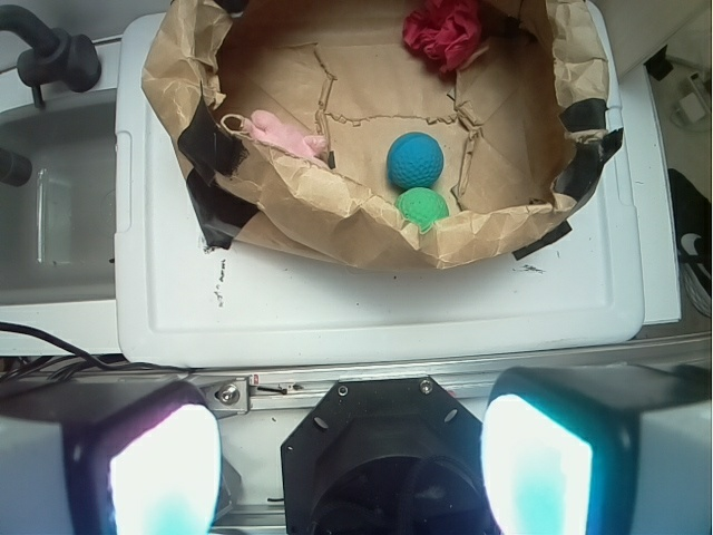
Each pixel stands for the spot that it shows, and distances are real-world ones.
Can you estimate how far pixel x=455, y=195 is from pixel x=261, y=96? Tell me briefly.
As the crow flies, pixel x=261, y=96 to pixel x=455, y=195 is 6.7 inches.
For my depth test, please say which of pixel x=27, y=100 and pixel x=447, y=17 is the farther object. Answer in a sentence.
Between pixel x=447, y=17 and pixel x=27, y=100, the one that lies farther from the camera is pixel x=27, y=100.
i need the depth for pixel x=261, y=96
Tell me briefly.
Measured from the camera, pixel x=261, y=96 is 11.3 inches away.
